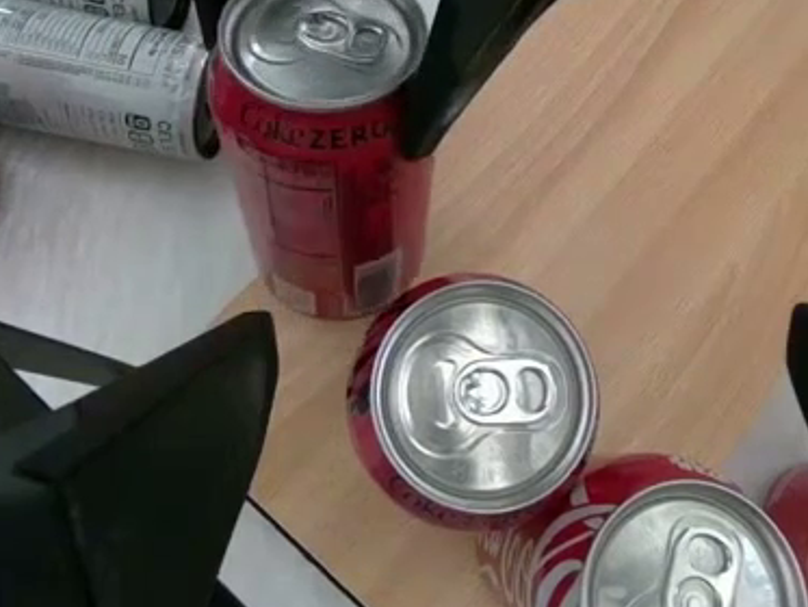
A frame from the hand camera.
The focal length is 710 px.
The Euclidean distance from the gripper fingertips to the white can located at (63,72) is 11 in.
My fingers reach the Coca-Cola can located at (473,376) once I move 0 in left, 1 in down and 2 in forward.
